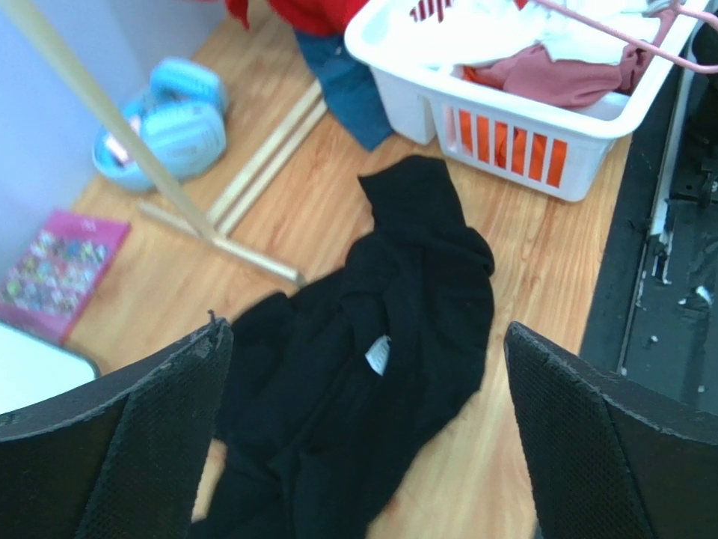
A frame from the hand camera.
**Question:** checking depth order, the point at x=640, y=489 or the shirt seen at x=379, y=325 nearer the camera?
A. the shirt seen at x=379, y=325
B. the point at x=640, y=489
**Answer:** B.

**Question:** How far is the shirt seen at x=379, y=325 located from the point at x=296, y=22?
A. 0.278 m
B. 0.482 m
C. 0.834 m
D. 0.161 m
**Answer:** B.

**Question:** The point at x=21, y=255 and the point at x=33, y=362: which of them is farther from the lens?
A. the point at x=33, y=362
B. the point at x=21, y=255
**Answer:** B.

**Question:** dist the point at x=117, y=408 to the point at x=640, y=489?
A. 0.087 m
B. 0.040 m
**Answer:** A.

